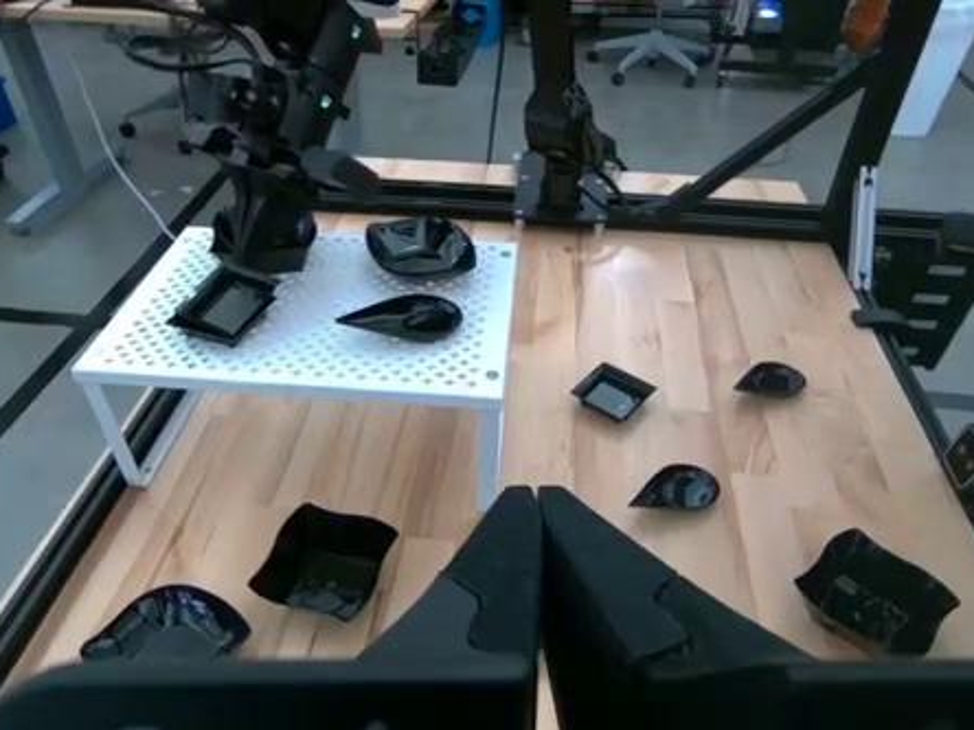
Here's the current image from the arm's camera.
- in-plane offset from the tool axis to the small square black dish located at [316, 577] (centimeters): left: 12.8, down: 24.5
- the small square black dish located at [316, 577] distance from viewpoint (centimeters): 52.3
